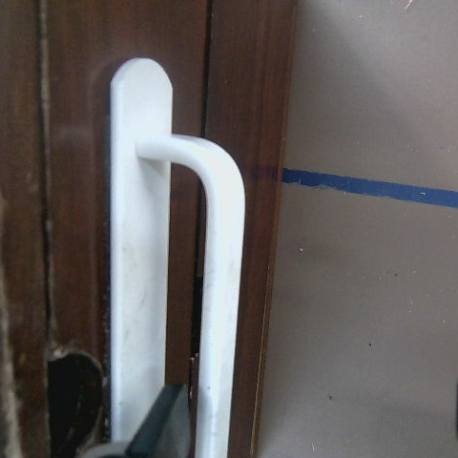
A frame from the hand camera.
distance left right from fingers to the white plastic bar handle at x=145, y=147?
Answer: left by 2.1 inches
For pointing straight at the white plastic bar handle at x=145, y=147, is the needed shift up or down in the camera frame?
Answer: up
